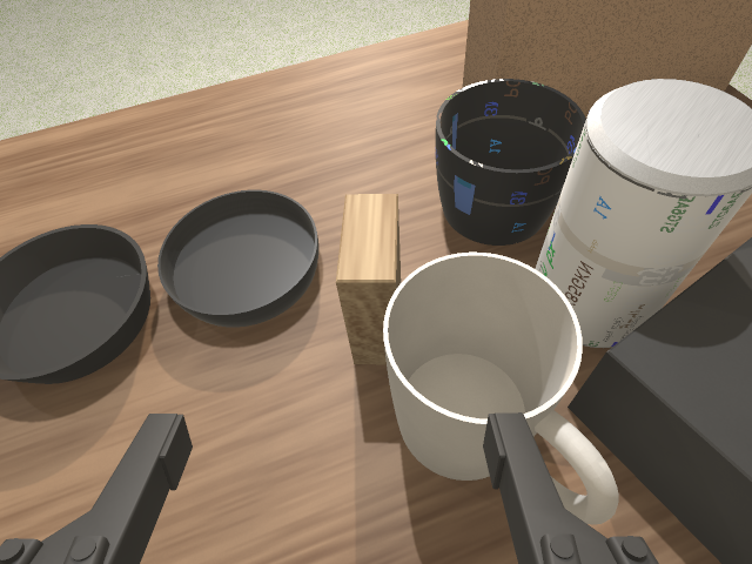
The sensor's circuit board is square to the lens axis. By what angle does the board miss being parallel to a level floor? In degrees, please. 35
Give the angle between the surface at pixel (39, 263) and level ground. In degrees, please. 71
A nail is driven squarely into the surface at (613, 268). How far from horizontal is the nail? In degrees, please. 0
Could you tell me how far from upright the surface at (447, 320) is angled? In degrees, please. 2
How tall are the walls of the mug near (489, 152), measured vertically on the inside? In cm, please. 6
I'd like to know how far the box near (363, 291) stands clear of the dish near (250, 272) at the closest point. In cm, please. 3
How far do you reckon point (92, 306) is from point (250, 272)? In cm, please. 10
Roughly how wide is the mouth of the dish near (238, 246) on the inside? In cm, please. 9
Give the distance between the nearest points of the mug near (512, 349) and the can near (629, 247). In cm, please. 3
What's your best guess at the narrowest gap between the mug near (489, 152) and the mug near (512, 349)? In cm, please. 7
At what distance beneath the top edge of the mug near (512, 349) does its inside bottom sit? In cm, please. 8
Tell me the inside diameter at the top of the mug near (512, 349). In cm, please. 7
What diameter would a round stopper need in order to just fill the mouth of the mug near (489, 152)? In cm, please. 8
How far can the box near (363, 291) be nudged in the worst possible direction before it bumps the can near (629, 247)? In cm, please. 7
